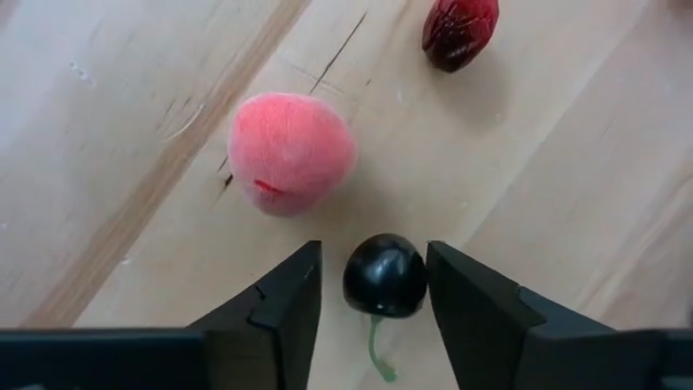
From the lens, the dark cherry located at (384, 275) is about 0.099 m away.
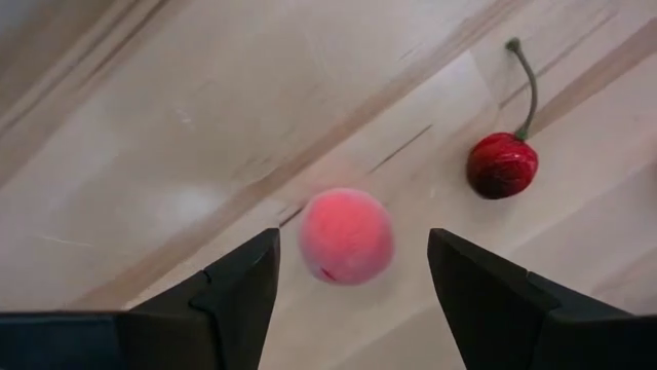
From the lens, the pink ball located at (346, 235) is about 0.103 m away.
